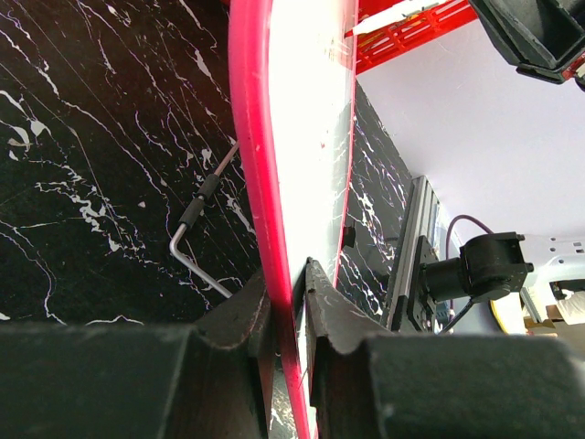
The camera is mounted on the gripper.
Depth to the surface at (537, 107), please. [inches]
About 25.4 inches
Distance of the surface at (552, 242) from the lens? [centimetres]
About 47.8 centimetres
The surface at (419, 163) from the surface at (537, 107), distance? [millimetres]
About 233 millimetres
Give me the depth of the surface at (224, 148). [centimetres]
About 32.9 centimetres
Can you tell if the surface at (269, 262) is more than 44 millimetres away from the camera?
Yes
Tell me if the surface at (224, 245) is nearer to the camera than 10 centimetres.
No
